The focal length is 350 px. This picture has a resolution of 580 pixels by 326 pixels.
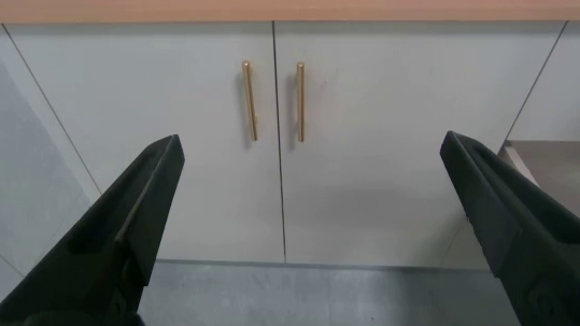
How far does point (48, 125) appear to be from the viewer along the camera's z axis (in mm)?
646

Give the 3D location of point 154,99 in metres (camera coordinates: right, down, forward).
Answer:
(-0.236, -0.110, 0.596)

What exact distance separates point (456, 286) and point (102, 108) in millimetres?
1013

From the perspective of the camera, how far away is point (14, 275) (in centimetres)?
59.8

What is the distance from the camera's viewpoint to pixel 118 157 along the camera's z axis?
0.696 m

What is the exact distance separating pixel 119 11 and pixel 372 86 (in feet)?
1.308

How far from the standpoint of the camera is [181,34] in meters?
0.514

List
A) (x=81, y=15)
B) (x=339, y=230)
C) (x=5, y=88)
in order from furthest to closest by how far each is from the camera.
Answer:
(x=339, y=230)
(x=5, y=88)
(x=81, y=15)

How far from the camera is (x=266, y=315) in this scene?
95.1 centimetres

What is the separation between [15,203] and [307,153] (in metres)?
0.532

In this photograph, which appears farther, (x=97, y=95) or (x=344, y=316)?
(x=344, y=316)

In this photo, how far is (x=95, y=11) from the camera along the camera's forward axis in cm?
49.0

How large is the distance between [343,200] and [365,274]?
0.380 m

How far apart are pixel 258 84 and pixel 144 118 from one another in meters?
0.227

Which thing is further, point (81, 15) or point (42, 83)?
point (42, 83)

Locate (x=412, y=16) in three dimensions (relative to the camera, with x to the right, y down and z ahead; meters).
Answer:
(0.171, -0.204, 0.477)

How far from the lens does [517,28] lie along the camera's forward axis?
48.7 cm

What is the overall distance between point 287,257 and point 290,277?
0.126 meters

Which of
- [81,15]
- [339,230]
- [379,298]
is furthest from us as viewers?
[379,298]

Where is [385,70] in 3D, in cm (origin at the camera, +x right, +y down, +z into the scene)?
(15.1, -14.5, 54.2)

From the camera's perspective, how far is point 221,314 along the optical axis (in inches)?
37.61

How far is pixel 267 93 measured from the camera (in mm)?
580

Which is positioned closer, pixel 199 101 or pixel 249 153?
pixel 199 101
